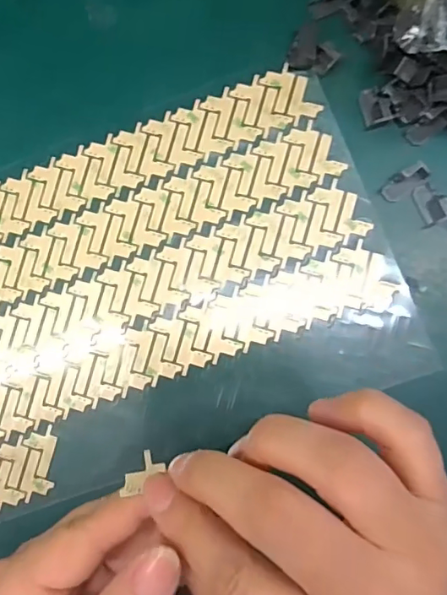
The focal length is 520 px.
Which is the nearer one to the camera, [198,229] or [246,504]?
[246,504]

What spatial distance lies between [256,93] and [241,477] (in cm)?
20.6

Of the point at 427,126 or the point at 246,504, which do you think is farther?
the point at 427,126

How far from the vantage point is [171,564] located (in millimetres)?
157

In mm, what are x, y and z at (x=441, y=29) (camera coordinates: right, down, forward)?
(88, -111, 229)

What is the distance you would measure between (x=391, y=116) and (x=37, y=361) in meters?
0.220

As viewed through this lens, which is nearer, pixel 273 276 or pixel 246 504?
pixel 246 504

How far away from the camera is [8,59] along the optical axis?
0.885ft

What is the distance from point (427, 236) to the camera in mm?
276

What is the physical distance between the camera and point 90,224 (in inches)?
10.51

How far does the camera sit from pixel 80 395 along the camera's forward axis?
0.259m

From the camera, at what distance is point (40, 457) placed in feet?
0.846

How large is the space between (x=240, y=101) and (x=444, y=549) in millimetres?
219

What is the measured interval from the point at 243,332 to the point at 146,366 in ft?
0.174

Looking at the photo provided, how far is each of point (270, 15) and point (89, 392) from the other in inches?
8.66

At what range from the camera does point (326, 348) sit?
0.268 metres

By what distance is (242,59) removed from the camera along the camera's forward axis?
10.98 inches

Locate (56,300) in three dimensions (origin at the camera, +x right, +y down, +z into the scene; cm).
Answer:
(-8.9, 0.1, 26.4)

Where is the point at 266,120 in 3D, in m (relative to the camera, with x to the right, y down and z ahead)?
(0.021, -0.093, 0.277)

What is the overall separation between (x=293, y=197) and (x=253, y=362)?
87 mm

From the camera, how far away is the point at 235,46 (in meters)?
0.279
